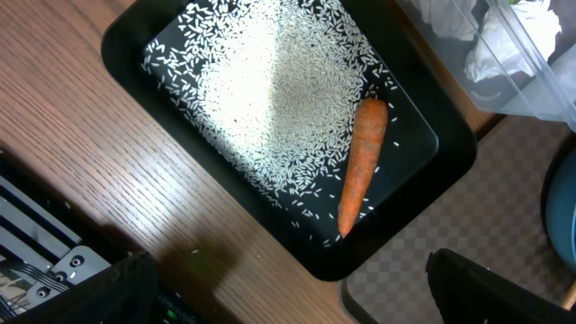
How far from the tips of my gripper is the carrot seen at (x=371, y=121)? Use centimetres. Answer: 18.2 centimeters
Which side would I find the black tray seen at (x=425, y=165) on relative to my fingers, left or right? Answer: right
Report the distance the black tray seen at (x=425, y=165) lies ahead of the fingertips along the gripper's heading. Use centimetres. Answer: 19.0 centimeters
